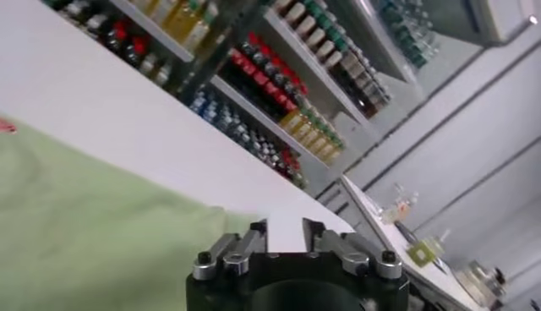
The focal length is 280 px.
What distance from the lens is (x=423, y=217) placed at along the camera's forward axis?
3195 mm

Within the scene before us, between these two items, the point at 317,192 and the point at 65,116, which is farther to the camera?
the point at 317,192

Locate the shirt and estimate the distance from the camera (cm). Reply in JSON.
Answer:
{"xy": [77, 220], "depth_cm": 21.5}

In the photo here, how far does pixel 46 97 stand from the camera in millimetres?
279

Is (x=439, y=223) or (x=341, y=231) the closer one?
(x=341, y=231)

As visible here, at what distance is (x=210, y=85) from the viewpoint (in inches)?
57.71

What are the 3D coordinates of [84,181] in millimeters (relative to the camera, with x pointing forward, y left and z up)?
(244, 164, -19)

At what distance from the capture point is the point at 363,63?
1.412m

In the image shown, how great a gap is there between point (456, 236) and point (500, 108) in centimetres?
174.6

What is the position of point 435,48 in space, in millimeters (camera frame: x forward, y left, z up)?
(1524, -910, 614)

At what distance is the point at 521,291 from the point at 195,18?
4.696 meters

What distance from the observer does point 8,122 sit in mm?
229

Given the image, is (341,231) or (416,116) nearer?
(341,231)

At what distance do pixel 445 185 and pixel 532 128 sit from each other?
0.973 meters

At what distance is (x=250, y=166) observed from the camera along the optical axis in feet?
1.853

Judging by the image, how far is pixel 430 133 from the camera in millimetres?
2551

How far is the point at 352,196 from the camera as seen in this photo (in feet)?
4.620

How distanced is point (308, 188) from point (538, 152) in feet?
9.676
